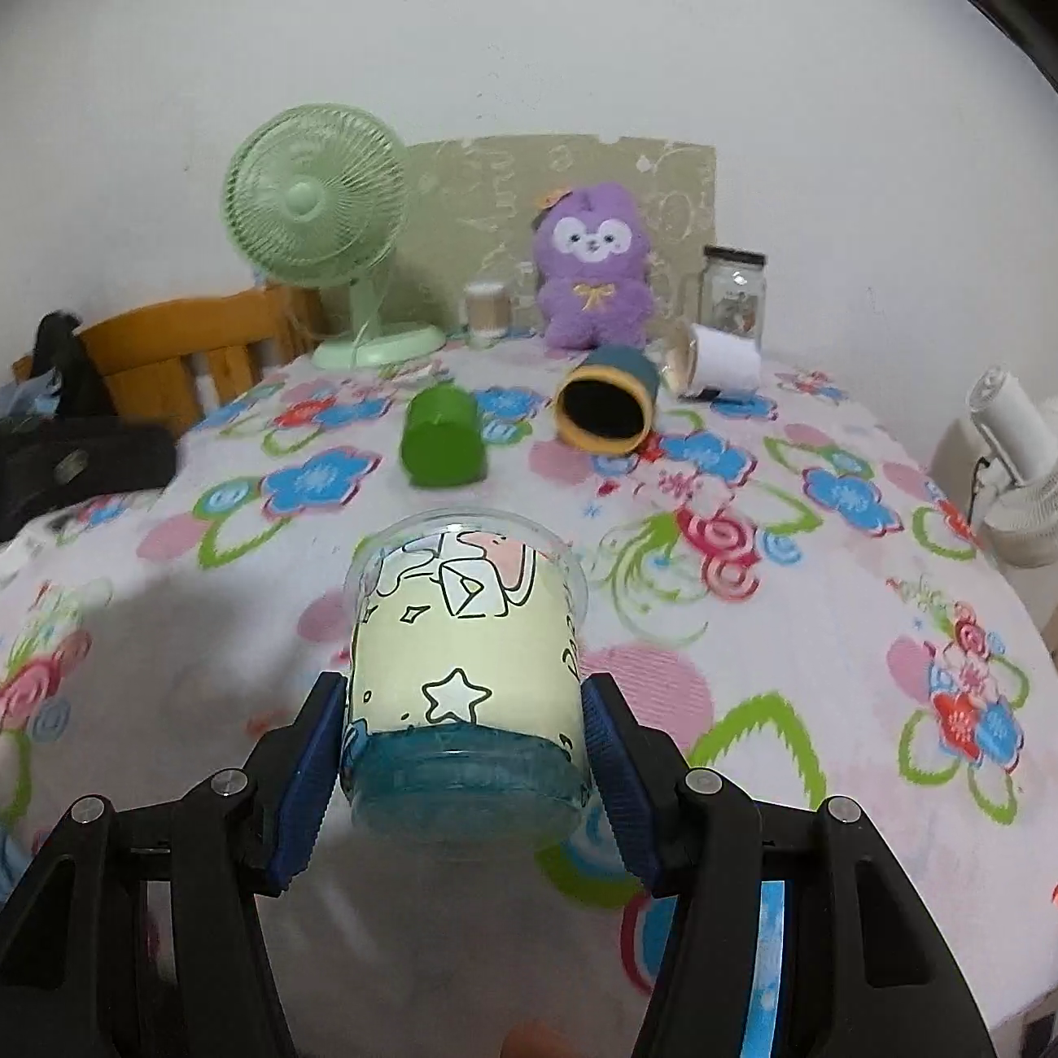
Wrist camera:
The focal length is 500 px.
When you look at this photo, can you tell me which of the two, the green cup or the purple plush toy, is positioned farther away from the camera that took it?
the purple plush toy

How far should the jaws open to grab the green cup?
0.046 meters

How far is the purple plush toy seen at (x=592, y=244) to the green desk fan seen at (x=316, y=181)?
0.308 meters

